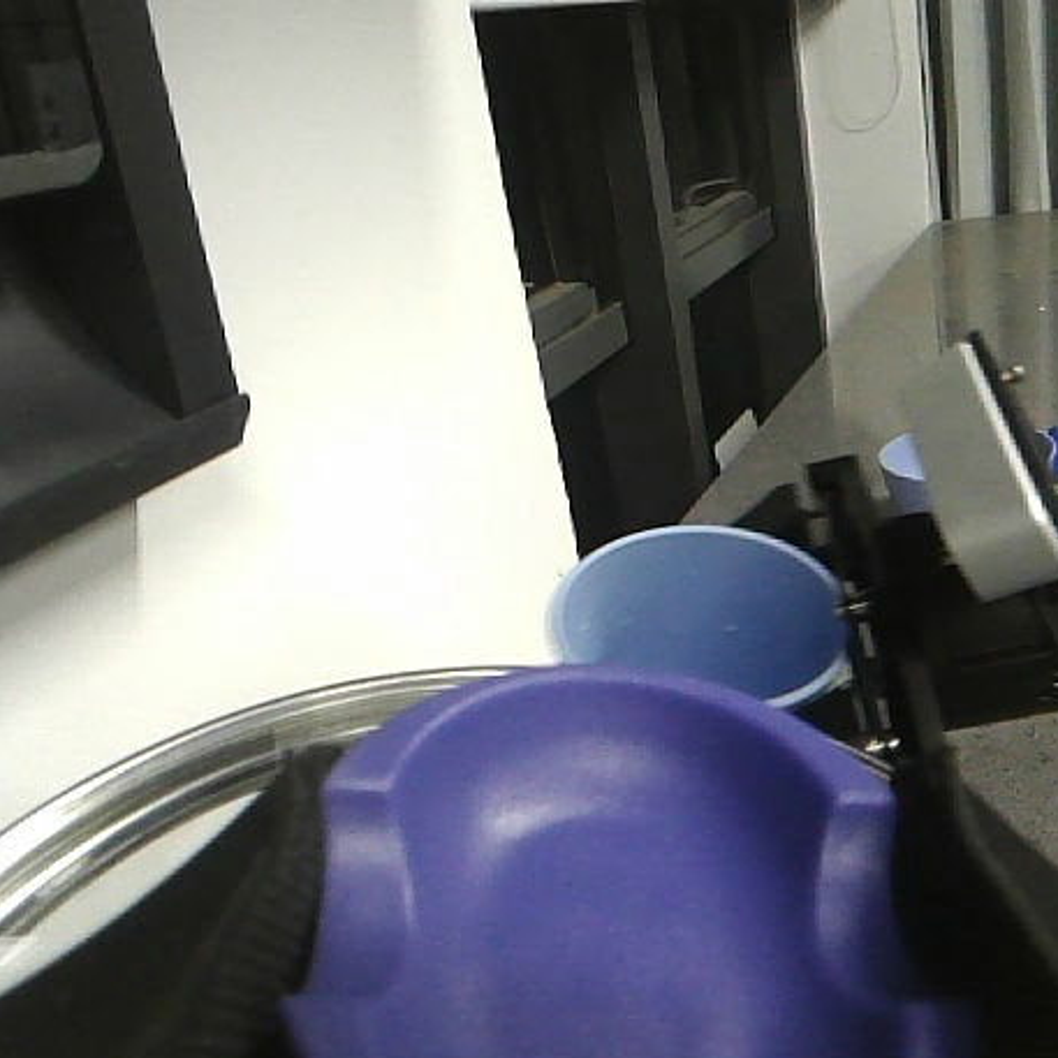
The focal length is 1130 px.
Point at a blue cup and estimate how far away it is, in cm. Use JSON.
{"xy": [702, 607], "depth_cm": 35.9}
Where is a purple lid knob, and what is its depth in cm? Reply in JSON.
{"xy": [605, 892], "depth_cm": 10.2}
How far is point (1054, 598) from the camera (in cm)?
31.3
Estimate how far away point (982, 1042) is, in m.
0.08
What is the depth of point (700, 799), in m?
0.11
